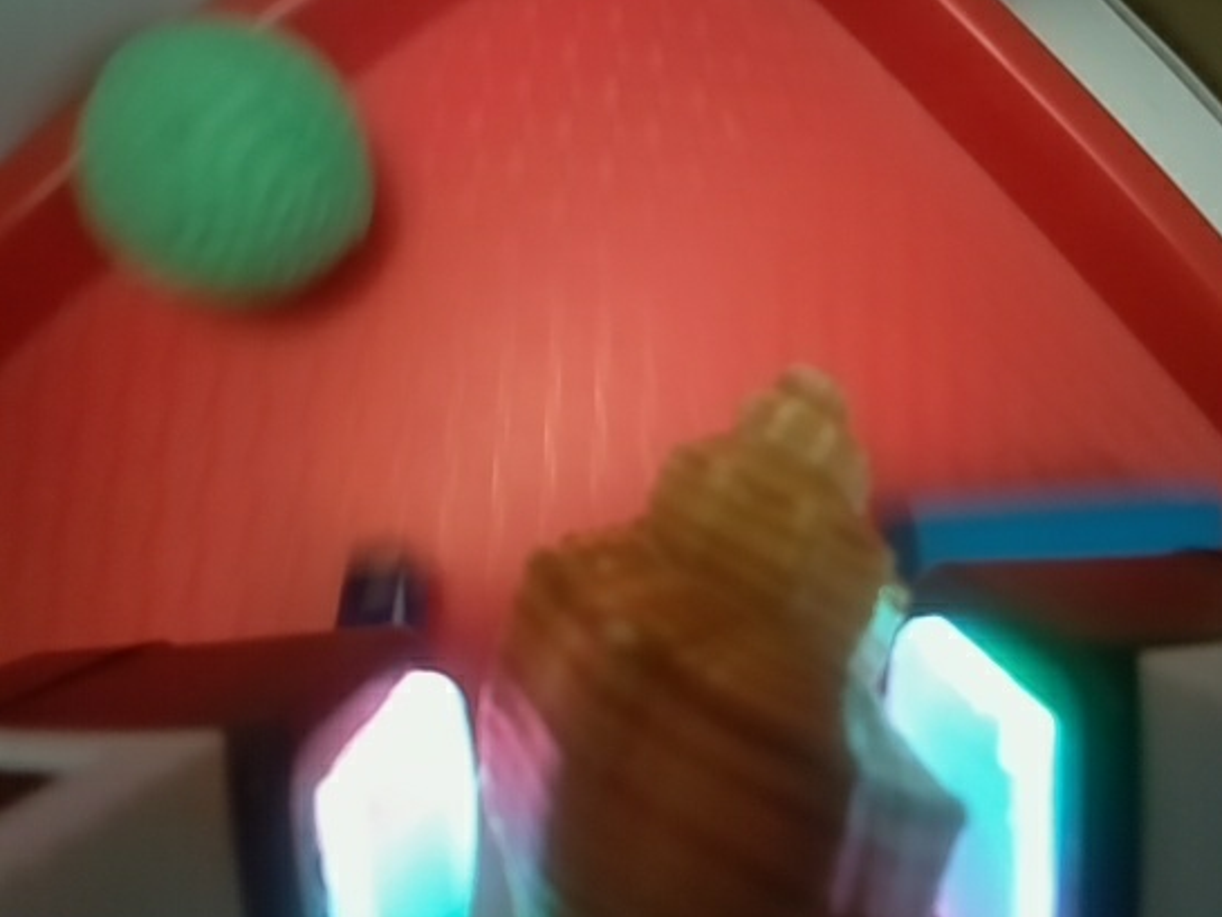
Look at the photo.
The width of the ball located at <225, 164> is 3.9 cm.
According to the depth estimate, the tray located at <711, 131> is 13.9 cm from the camera.
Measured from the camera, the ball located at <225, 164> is 9.6 cm away.
